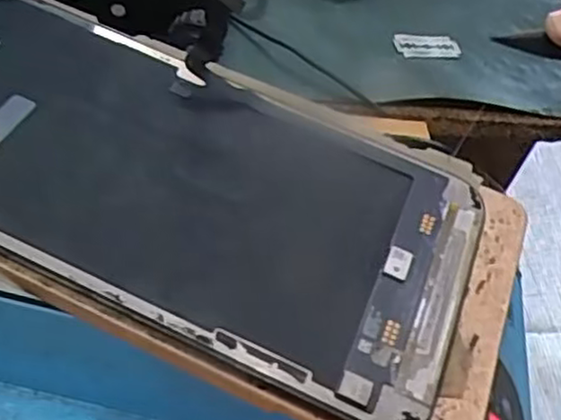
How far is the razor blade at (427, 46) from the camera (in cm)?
45.1
